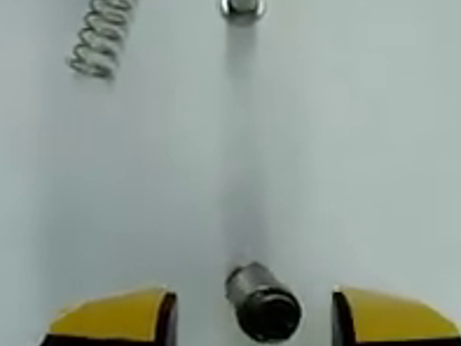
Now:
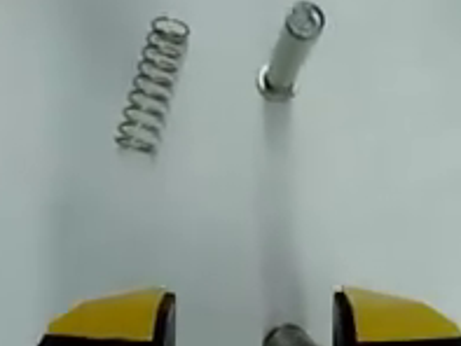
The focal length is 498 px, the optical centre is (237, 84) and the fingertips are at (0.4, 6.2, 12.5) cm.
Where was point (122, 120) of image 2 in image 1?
[77, 42]
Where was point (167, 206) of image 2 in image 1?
[124, 135]
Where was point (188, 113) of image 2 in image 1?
[147, 37]
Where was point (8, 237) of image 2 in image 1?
out of view
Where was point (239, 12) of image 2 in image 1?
out of view
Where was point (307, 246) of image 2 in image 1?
[272, 180]
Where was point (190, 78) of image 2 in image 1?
[150, 0]
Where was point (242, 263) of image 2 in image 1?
[202, 198]
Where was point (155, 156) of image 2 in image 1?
[111, 81]
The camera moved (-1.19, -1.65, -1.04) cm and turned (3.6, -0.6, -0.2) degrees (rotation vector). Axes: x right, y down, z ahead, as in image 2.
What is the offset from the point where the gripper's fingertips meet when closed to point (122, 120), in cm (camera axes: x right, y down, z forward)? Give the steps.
Same point in image 1: (77, 42)
Lens distortion: small
Without the rotation = (77, 42) rotated by (-3.6, 0.6, 0.2) degrees = (83, 73)
Shift in y = 73 - 120 = -47 px
Pixels from centre = 73 - 84 = -11 px
Depth = (focal length * move down - pixels from centre * move ahead) / shift = (498 * (-1.65) - (-11) * (-1.04)) / (-47) = (-821.7 - 11.44) / (-47) = -833.14 / (-47) = 17.7 cm
Right of the camera = (x - centre x) * depth / focal length = (122 - 237) * 17.7 / 498 = -4.1 cm
Down from the camera = (y - centre y) * depth / focal length = (120 - 84) * 17.7 / 498 = 1.3 cm
Offset = (right, down, depth) - fingertips = (-4.1, 1.3, 17.7) - (0.4, 6.2, 12.5) = (-4.5, -4.9, 5.2) cm
Between the fingers? no
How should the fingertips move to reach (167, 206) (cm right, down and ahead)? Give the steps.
Same point in image 1: (124, 135)
Lens distortion: small
Without the rotation = (124, 135) rotated by (-3.6, 0.6, 0.2) degrees = (128, 166)
Shift in y = 166 - 206 = -40 px
Pixels from centre = 166 - 84 = 82 px
Depth = (focal length * move down - pixels from centre * move ahead) / shift = (498 * (-1.65) - 82 * (-1.04)) / (-40) = (-821.7 - (-85.28)) / (-40) = -736.42 / (-40) = 18.4 cm
Right of the camera ≈ -2.7 cm
Down from the camera ≈ 4.7 cm
Offset = (right, down, depth) - fingertips = (-2.7, 4.7, 18.4) - (0.4, 6.2, 12.5) = (-3.1, -1.5, 5.9) cm
Between the fingers? no
